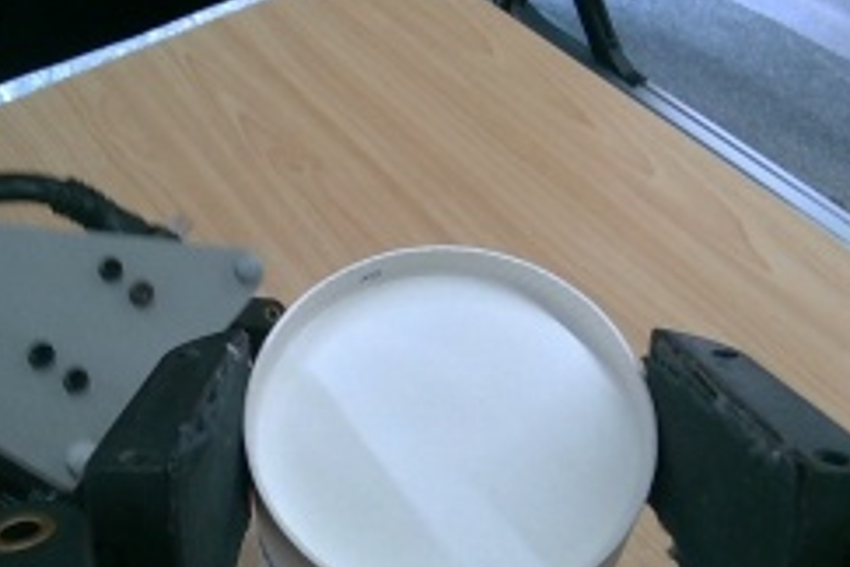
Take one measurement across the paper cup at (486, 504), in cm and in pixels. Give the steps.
Real size ≈ 4.6 cm
Endpoints: (260, 504), (641, 504)
Size in the image = 641 - 260 = 381 px
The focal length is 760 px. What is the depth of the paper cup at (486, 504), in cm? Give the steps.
Distance = focal length × real size / size in the image = 760 × 4.6 / 381 = 9.2 cm
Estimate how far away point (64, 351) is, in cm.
13.4
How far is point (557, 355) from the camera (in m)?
0.11
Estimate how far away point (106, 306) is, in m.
0.14
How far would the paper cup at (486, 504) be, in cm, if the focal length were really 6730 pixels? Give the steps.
Distance = focal length × real size / size in the image = 6730 × 4.6 / 381 = 81.3 cm
